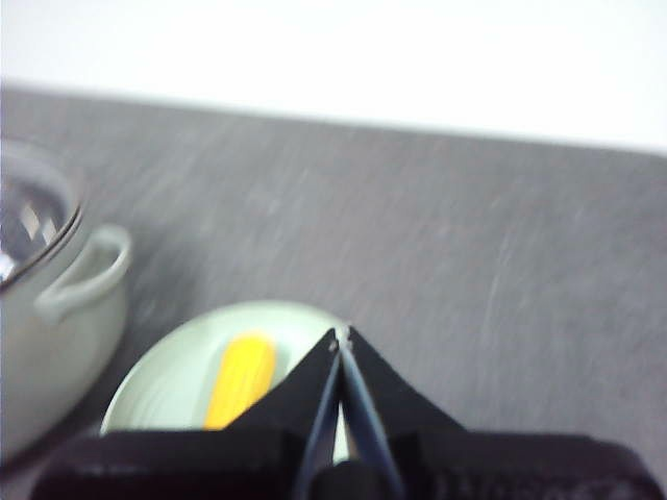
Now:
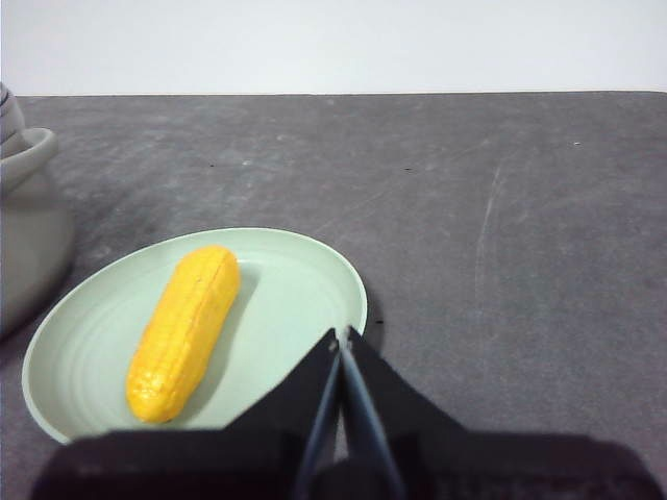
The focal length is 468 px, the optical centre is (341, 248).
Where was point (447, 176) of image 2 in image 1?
[458, 244]
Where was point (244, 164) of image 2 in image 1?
[271, 207]
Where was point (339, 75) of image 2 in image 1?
[361, 102]
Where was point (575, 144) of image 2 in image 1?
[577, 215]
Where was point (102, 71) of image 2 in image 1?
[128, 72]
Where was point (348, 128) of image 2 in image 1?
[368, 170]
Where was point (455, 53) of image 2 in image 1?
[475, 95]
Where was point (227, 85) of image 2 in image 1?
[251, 100]
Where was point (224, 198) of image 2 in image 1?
[255, 251]
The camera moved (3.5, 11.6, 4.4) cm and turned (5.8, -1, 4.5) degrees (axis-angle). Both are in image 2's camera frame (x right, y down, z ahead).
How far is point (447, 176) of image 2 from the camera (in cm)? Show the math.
Same point in image 1: (458, 244)
Lens distortion: small
With the camera's turn undone = (458, 244) rotated by (-5.8, 1, -4.5) degrees = (468, 282)
Shift in y = 282 - 176 = 106 px
Pixels from centre = 282 - 248 = 34 px
Depth = (focal length * move down - pixels from centre * move ahead) / shift = (468 * 11.6 - 34 * 4.4) / 106 = (5428.8 - 149.6) / 106 = 5279.2 / 106 = 49.8 cm
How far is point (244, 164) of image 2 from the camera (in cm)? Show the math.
Same point in image 1: (271, 207)
Lens distortion: small
With the camera's turn undone = (271, 207) rotated by (-5.8, 1, -4.5) degrees = (278, 260)
Shift in y = 260 - 164 = 96 px
Pixels from centre = 260 - 248 = 12 px
Depth = (focal length * move down - pixels from centre * move ahead) / shift = (468 * 11.6 - 12 * 4.4) / 96 = (5428.8 - 52.8) / 96 = 5376 / 96 = 56.0 cm
